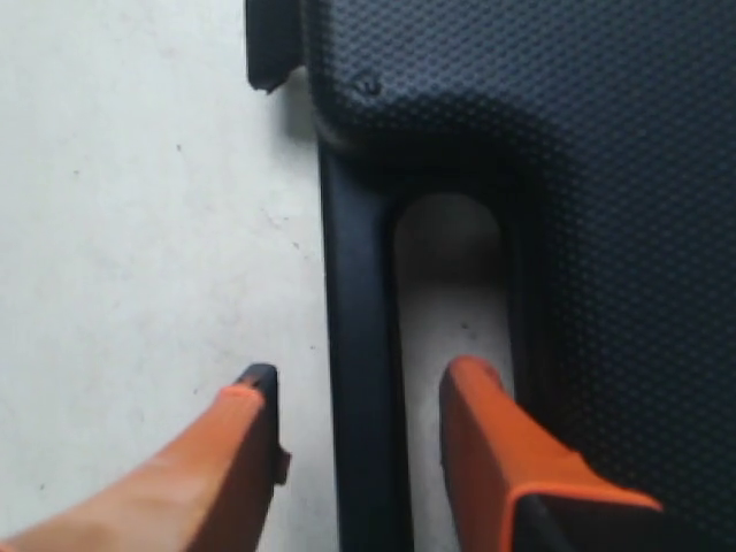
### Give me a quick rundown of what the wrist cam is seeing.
Two orange and black gripper fingers are positioned on either side of a black bar at the edge of a dark plastic object. The object has a textured, dimpled surface and a rounded slot next to the bar. It sits over a pale, speckled surface.

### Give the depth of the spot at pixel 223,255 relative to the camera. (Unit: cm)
The camera is 15.6 centimeters from the spot at pixel 223,255.

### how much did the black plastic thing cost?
Can't tell from a photo.

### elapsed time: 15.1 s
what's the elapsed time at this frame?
Elapsed time is 15.1 s.

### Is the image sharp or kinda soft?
It's fairly soft, with blur most obvious on the gripper fingers.

